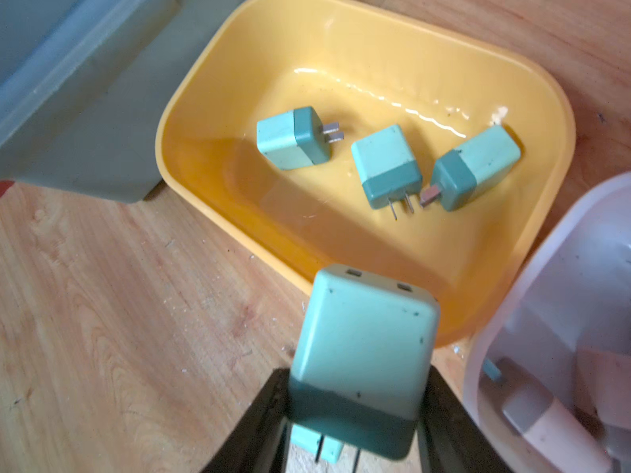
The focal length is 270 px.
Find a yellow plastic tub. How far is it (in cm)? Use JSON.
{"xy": [381, 70], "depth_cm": 21.2}
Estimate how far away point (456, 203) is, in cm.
18.1
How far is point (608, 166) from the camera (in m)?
0.184
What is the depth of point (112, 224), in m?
0.271
